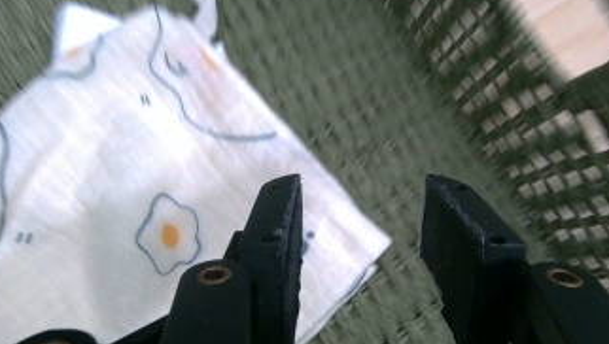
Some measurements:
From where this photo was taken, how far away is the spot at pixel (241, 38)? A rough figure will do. ~21 centimetres
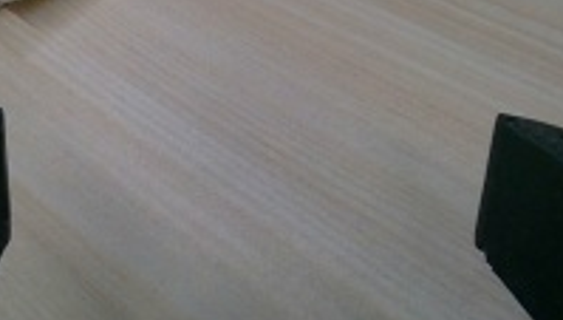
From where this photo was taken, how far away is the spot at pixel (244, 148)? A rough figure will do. ~15 centimetres
